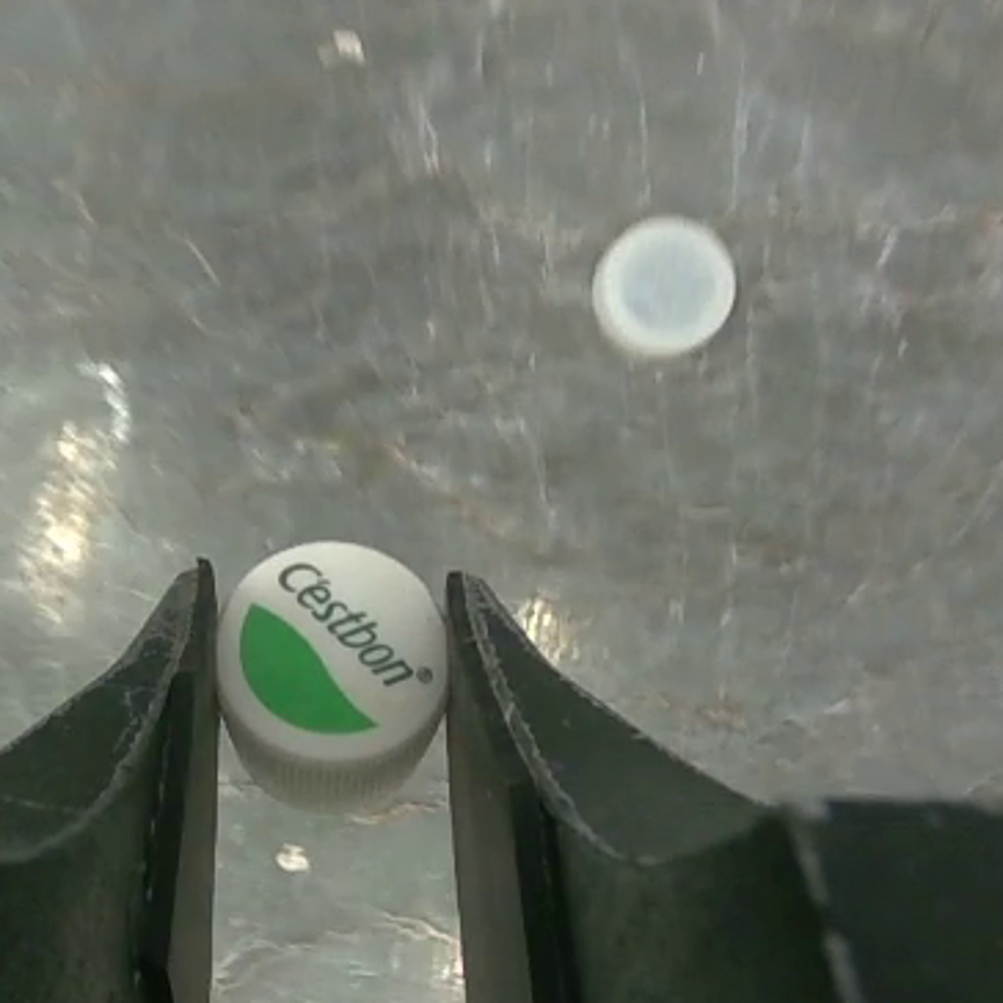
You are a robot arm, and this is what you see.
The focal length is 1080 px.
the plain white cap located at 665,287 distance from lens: 25.4cm
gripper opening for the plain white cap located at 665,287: 3.3cm
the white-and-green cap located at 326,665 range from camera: 11.5cm
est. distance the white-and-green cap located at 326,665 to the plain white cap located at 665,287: 17.0cm
